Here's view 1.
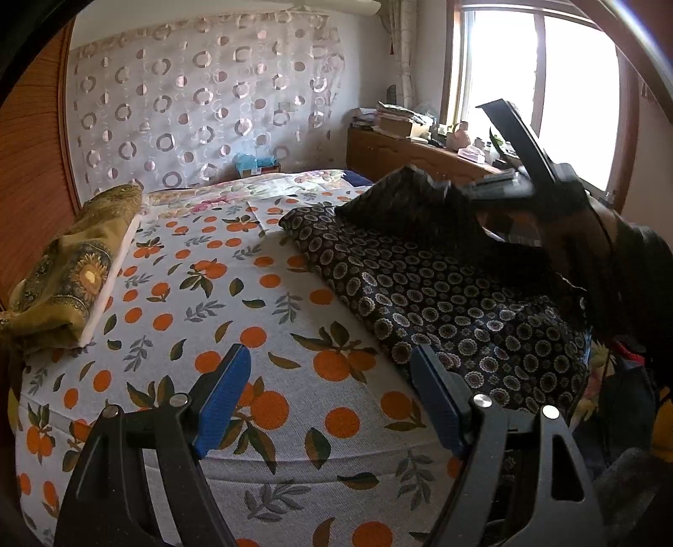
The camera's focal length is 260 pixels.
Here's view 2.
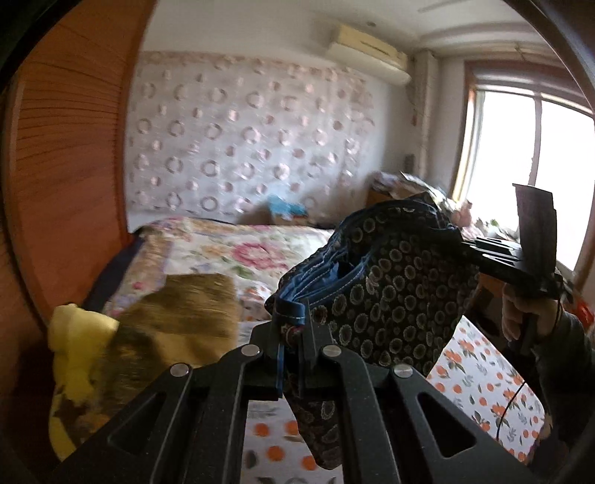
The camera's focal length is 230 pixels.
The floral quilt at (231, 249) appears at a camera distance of 1113 mm.
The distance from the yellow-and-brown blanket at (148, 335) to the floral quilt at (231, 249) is 905 mm.
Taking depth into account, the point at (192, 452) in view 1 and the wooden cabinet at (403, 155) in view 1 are 1965 mm apart.
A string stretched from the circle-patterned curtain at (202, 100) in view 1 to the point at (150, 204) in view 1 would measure 1034 mm.
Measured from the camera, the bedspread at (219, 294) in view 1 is 228 mm away.
